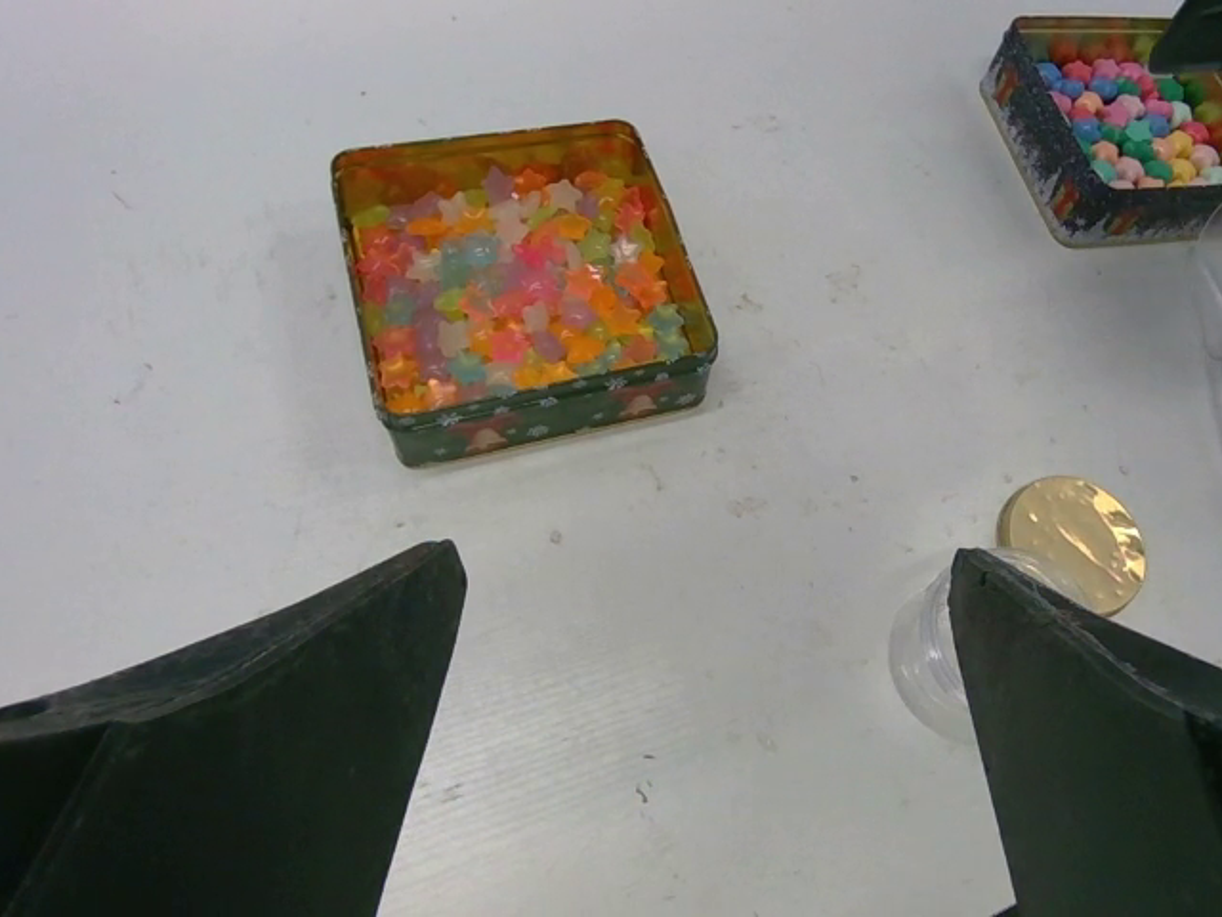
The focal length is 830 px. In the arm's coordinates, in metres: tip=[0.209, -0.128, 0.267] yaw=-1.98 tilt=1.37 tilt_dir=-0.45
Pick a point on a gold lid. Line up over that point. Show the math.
Gold lid: at (1066, 524)
Where the gripper would land: (616, 763)
Offset right in the picture ≈ 0.240 m
Offset up in the picture ≈ 0.132 m
Picture right, in the arm's axes = (cos(yaw), sin(yaw)) = (cos(-1.98), sin(-1.98)) = (-0.398, -0.917)
Picture up, in the arm's axes = (-sin(yaw), cos(yaw)) = (0.917, -0.398)
Move = offset right × picture right + offset up × picture up = 0.240 × (-0.398, -0.917) + 0.132 × (0.917, -0.398) = (0.026, -0.273) m
New position = tip + move = (0.209, -0.128) + (0.026, -0.273) = (0.235, -0.401) m
Length of the move = √(0.026² + (-0.273)²) = 0.274 m
Already lined up (within 0.02 m)? 0.274 ≥ 0.02, so no
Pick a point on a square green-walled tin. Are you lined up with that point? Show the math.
Square green-walled tin: at (384, 176)
Where the gripper would land: (616, 763)
Offset right in the picture ≈ -0.152 m
Offset up in the picture ≈ 0.298 m
Picture right, in the arm's axes = (cos(yaw), sin(yaw)) = (cos(-1.98), sin(-1.98)) = (-0.398, -0.917)
Picture up, in the arm's axes = (-sin(yaw), cos(yaw)) = (0.917, -0.398)
Move = offset right × picture right + offset up × picture up = -0.152 × (-0.398, -0.917) + 0.298 × (0.917, -0.398) = (0.334, 0.021) m
New position = tip + move = (0.209, -0.128) + (0.334, 0.021) = (0.543, -0.107) m
Length of the move = √(0.334² + 0.021²) = 0.335 m
Lined up (within 0.02 m)? 0.335 ≥ 0.02, so no
